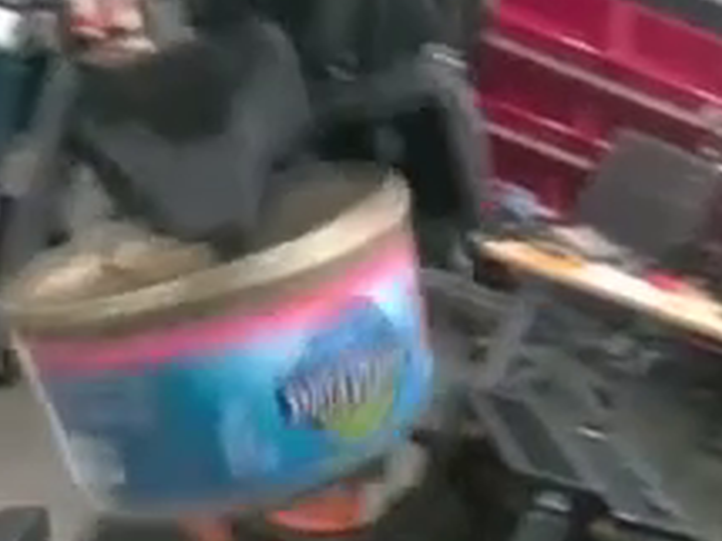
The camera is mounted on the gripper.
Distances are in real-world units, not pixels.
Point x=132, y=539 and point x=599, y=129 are 4.15 m apart.
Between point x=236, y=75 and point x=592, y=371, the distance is 4.06 m.
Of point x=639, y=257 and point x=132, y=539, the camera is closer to point x=132, y=539.
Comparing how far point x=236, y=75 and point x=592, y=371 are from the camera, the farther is point x=592, y=371.
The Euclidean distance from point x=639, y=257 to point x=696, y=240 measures 0.20 m.
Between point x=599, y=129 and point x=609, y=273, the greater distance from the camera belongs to point x=599, y=129.
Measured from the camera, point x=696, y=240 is 3.82 m away.
